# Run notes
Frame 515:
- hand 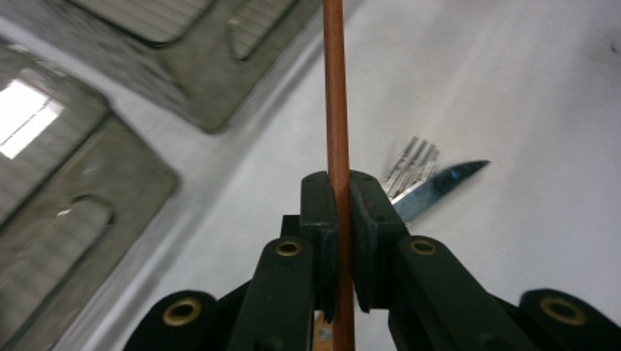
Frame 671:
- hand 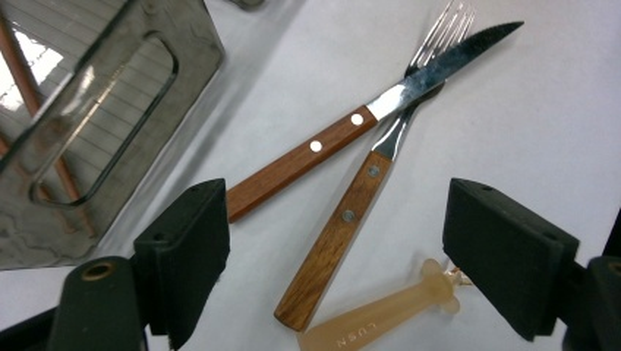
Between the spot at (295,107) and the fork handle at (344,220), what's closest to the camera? the fork handle at (344,220)
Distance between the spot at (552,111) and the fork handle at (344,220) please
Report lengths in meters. 0.140 meters
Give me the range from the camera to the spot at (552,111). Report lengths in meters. 0.185 meters
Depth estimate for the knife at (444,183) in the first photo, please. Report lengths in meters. 0.179 meters
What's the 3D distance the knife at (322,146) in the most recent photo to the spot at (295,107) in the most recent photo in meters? 0.033 meters
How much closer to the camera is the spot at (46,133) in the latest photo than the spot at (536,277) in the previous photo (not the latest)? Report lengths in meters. 0.056 meters
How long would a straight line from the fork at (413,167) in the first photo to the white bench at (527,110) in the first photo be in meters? 0.090 meters
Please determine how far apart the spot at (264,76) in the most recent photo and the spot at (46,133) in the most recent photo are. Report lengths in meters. 0.115 meters
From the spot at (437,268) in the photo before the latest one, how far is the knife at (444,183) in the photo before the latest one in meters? 0.127 meters
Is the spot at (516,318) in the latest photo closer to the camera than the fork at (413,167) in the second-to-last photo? yes
